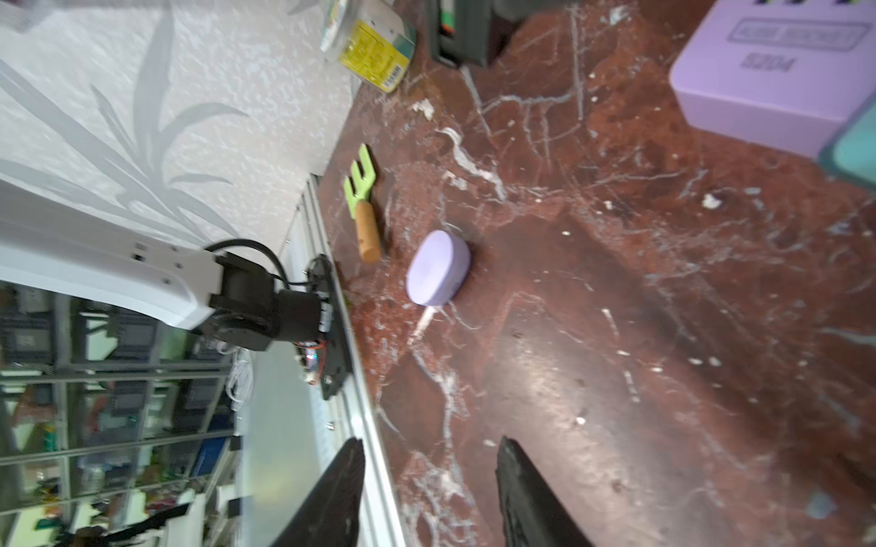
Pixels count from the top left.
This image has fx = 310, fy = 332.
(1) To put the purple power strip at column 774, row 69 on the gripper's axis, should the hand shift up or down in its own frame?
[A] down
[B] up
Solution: B
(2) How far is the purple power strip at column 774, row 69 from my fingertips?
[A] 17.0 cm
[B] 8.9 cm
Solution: A
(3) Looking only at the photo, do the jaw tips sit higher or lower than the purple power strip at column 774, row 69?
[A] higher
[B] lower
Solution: B
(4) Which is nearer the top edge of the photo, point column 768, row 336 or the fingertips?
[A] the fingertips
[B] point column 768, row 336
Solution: B
